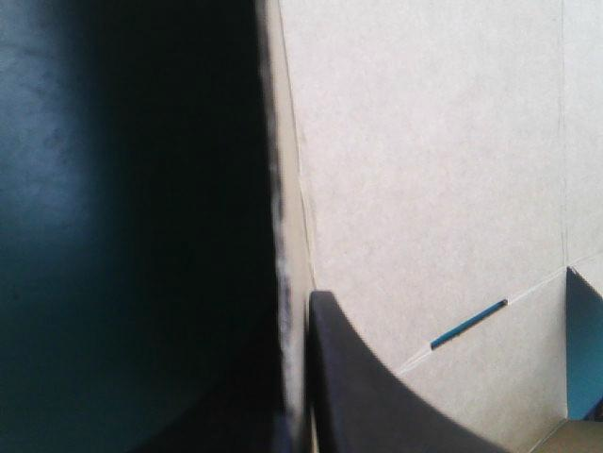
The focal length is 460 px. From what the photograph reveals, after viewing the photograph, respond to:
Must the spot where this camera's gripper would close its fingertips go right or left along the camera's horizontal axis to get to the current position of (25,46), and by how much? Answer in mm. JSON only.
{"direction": "left", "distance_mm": 71}

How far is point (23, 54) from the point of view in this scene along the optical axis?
120 millimetres

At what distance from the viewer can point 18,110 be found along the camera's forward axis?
0.120 metres

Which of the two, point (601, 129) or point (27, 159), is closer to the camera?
point (27, 159)

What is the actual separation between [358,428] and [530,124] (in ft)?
0.738

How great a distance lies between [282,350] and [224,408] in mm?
20

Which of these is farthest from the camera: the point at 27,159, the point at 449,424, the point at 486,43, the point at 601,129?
the point at 601,129

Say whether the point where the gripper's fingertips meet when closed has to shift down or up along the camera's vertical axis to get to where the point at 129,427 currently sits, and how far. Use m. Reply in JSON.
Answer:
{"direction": "down", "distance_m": 0.036}

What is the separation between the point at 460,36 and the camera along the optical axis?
21.0cm

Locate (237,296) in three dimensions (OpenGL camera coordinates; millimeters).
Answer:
(-20, -32, -158)

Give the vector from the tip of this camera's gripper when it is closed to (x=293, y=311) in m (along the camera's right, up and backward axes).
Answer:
(-0.003, 0.008, 0.017)

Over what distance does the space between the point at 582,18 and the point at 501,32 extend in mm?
74

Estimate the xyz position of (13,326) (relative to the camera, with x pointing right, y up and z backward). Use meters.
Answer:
(-0.074, -0.032, -0.123)

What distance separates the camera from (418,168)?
20.1 cm

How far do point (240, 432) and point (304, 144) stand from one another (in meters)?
0.119

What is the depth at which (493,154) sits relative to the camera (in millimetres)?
228

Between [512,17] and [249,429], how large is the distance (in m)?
0.232

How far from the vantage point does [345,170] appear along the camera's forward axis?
0.590ft

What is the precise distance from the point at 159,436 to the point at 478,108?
20.2 centimetres

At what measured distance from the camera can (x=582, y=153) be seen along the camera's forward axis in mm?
274

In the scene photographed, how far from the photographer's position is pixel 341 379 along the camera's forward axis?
7.7 centimetres

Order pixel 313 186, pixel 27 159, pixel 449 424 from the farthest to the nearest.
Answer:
pixel 313 186 > pixel 27 159 > pixel 449 424

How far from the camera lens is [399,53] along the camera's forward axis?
191mm

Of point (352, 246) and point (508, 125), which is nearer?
point (352, 246)

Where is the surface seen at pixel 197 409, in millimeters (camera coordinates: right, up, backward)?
(-15, -31, -70)

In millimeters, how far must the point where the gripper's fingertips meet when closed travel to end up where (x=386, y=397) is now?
50

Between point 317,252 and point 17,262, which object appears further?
point 317,252
